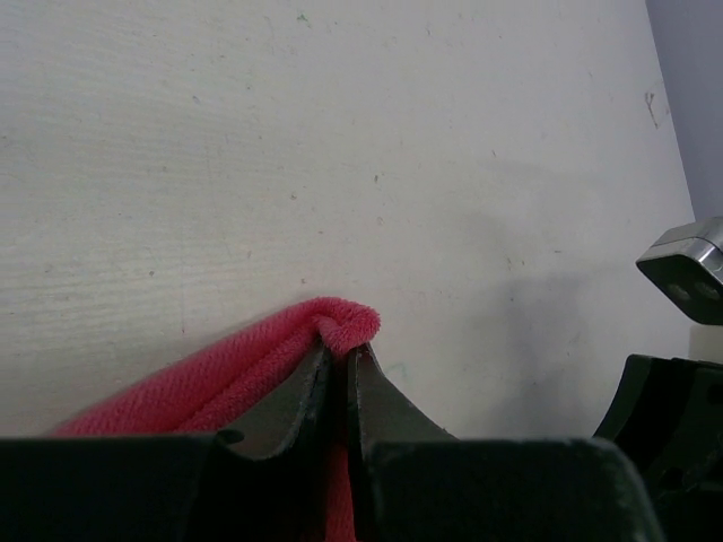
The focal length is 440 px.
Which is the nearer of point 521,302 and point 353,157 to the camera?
point 353,157

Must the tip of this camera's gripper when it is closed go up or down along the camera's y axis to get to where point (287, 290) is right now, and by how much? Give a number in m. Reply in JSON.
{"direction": "up", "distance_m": 0.019}

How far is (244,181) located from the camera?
0.479 ft

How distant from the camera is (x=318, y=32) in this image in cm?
18.0

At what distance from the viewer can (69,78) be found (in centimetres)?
11.7

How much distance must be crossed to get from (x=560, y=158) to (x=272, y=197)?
24.3cm

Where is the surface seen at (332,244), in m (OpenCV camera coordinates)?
(-0.014, -0.011, 0.165)

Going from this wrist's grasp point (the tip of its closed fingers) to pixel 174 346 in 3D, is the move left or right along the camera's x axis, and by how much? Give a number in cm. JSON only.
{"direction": "left", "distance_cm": 4.6}

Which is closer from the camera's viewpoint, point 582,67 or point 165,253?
point 165,253

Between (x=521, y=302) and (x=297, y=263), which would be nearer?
(x=297, y=263)

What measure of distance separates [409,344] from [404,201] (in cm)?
6.3

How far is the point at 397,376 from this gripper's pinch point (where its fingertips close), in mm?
37

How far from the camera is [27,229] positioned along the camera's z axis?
0.346 ft

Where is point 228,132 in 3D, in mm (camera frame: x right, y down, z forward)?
(-47, -47, 146)

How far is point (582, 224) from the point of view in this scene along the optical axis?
319 mm

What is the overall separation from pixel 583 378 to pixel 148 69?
0.281 metres

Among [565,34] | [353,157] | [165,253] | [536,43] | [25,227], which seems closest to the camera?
[25,227]

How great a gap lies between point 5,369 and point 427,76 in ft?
0.688

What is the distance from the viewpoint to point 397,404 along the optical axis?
0.299ft

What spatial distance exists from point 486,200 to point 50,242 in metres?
0.198

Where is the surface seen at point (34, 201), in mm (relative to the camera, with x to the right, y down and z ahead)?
(-82, -18, 107)

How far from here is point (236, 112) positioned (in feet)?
0.488

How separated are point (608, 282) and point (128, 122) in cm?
32.8

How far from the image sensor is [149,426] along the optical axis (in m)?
0.113

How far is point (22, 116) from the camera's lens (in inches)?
4.28

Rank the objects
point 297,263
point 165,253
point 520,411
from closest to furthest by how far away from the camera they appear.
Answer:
point 165,253, point 297,263, point 520,411

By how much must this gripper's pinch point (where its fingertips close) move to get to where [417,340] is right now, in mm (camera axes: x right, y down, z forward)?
(29, 3, 38)
